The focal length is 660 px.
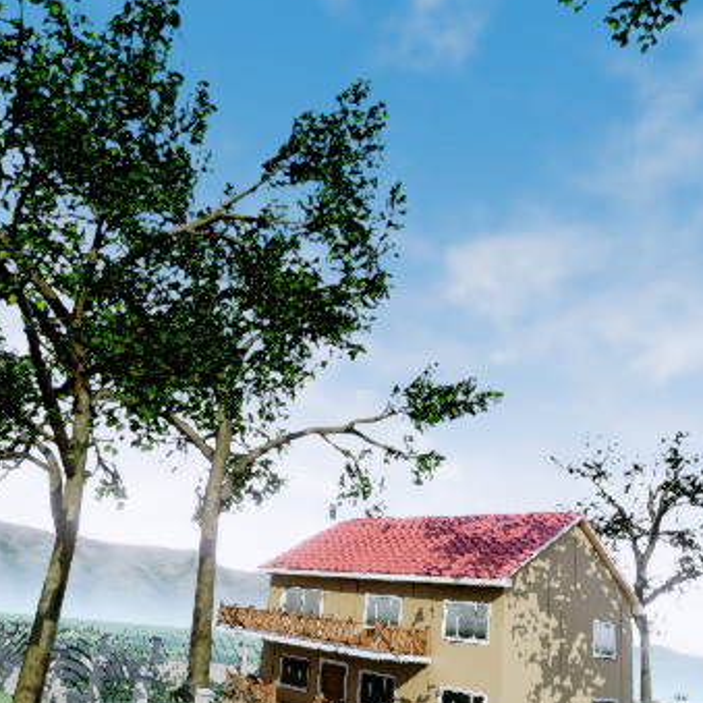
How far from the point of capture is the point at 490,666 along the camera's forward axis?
2215 cm

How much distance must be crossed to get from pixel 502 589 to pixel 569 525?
16.1 feet

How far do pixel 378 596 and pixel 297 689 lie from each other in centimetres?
613

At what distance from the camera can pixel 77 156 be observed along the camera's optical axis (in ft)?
57.2

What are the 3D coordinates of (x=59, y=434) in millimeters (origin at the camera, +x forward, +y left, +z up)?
(18457, 8565, -2506)

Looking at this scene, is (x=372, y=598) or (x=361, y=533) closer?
(x=372, y=598)

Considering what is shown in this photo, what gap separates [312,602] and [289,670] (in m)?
4.71

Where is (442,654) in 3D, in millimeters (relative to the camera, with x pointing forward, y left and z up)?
(23546, -3290, -11242)

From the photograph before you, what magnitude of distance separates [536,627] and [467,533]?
5075 millimetres

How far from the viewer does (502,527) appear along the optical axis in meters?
27.4

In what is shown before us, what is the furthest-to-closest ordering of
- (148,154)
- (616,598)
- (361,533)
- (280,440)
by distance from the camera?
(280,440)
(361,533)
(616,598)
(148,154)

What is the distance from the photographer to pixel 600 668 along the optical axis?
2648 cm

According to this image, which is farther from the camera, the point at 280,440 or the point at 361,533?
the point at 280,440

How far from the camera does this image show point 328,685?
26.7m

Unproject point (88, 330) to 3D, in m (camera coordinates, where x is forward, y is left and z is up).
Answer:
(13.57, 5.55, 0.35)

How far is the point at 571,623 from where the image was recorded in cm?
2558

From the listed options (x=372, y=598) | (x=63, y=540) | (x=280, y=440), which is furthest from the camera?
(x=280, y=440)

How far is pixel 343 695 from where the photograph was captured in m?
26.0

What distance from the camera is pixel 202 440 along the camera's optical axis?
115ft

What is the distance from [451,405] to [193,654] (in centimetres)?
2079

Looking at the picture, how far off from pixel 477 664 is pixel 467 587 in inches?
105

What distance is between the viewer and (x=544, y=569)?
25.0m

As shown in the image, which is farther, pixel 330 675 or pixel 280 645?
pixel 280 645
